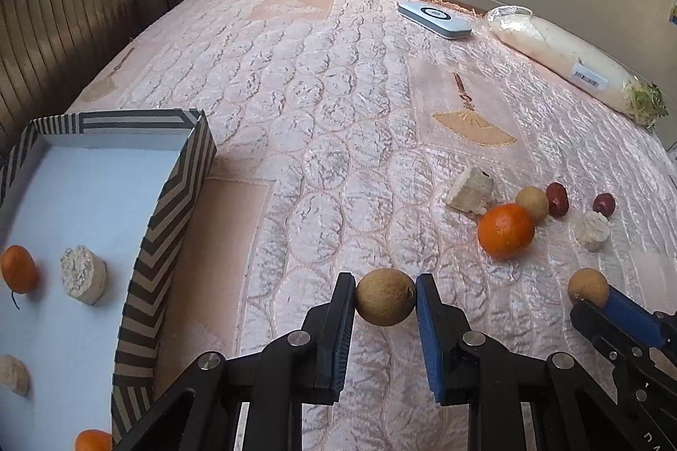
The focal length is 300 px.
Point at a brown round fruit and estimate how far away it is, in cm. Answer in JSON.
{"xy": [386, 294], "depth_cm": 10.8}
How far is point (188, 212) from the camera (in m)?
0.138
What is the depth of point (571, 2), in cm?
50.8
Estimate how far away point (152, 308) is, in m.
0.102
